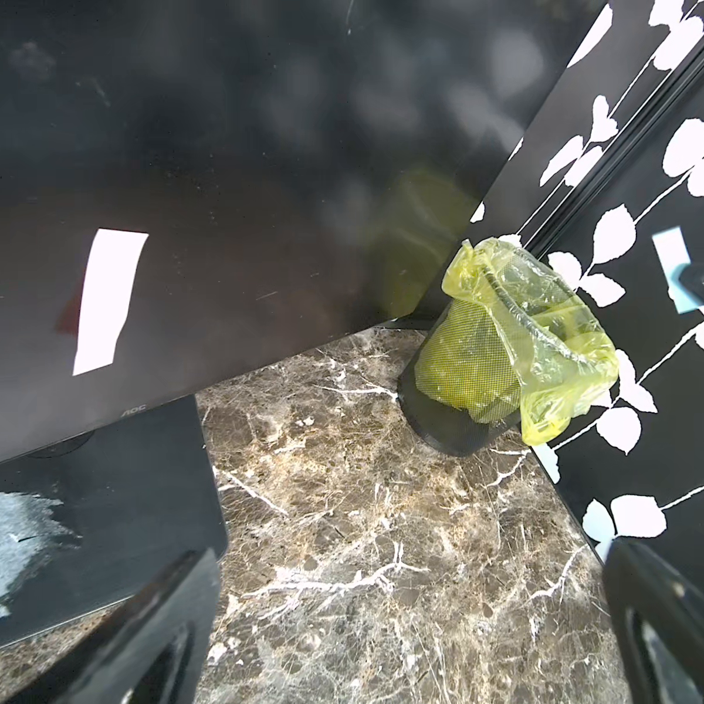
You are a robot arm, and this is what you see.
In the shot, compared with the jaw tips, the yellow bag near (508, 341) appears higher.
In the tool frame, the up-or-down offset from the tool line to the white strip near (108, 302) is 1.8 cm up.
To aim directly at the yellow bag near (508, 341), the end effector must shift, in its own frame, down.
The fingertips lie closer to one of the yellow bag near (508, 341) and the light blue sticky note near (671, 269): the light blue sticky note.
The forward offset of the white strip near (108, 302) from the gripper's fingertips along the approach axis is 11.6 cm.
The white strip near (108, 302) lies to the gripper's left.
